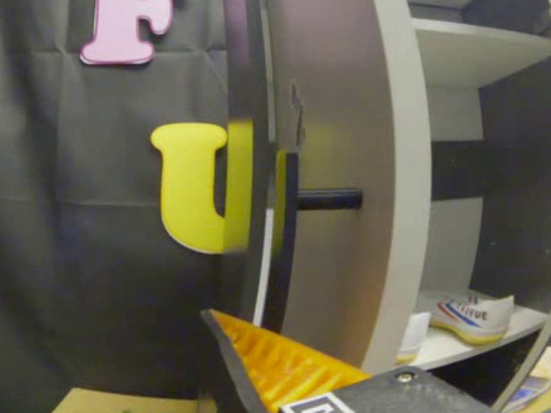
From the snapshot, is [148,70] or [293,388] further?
[148,70]

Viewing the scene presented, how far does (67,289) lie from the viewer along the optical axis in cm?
83.7

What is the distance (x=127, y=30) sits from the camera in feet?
2.891

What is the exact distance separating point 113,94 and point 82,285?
20.99 inches

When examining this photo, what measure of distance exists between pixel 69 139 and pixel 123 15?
0.409 m

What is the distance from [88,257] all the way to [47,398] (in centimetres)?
47.4

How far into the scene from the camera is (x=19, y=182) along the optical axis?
2.572 feet

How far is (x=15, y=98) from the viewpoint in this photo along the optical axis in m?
0.779

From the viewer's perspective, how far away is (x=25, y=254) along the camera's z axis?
0.794 meters

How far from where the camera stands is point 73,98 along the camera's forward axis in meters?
0.836

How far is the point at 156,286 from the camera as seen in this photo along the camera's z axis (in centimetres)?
90.2

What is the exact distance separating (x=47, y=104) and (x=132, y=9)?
37.6 cm

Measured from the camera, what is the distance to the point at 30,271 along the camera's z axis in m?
0.800

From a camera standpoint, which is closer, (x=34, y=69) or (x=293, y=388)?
(x=293, y=388)

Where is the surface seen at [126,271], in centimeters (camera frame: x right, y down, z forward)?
(-33.1, 17.9, 88.0)

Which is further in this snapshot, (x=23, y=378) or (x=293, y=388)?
(x=23, y=378)

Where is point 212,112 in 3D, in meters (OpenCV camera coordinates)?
(-0.148, -0.258, 0.945)
